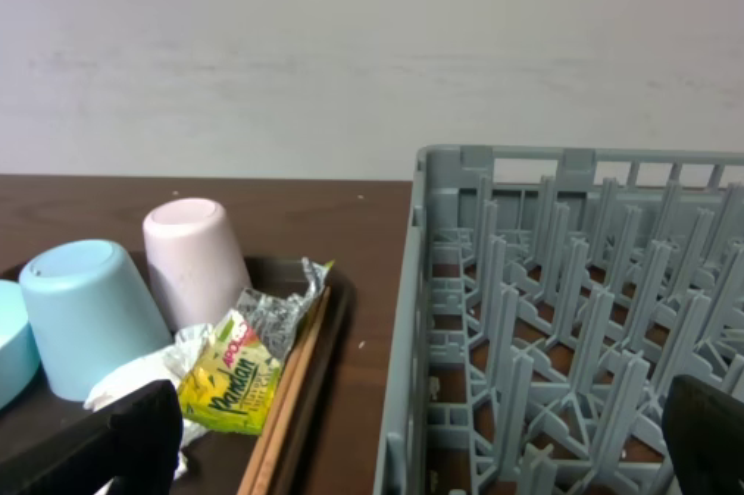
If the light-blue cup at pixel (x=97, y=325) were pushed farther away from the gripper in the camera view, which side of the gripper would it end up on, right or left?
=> Left
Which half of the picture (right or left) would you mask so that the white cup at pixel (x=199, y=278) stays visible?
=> Right
